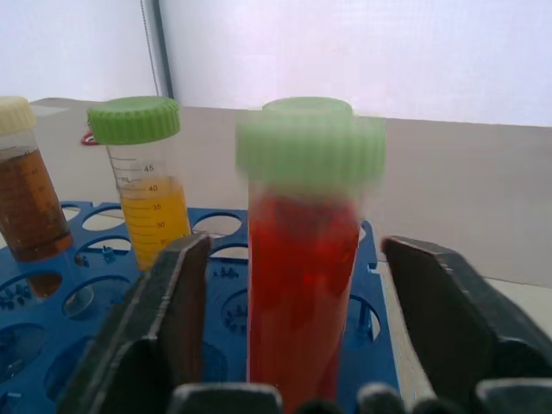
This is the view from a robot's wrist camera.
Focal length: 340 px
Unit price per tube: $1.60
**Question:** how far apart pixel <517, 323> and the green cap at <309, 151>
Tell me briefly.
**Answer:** ~2.0 inches

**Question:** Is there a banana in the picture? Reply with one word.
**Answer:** No

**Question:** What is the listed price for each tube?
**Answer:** Each tube is listed at $1.60.

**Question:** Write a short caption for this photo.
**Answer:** Capped tubes of coloured liquid are seen with a blue rack, with a dark gripper in the foreground.

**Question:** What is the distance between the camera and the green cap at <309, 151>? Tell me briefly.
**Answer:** 2.7 inches.

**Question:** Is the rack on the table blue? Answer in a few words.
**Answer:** Yes, it is blue.

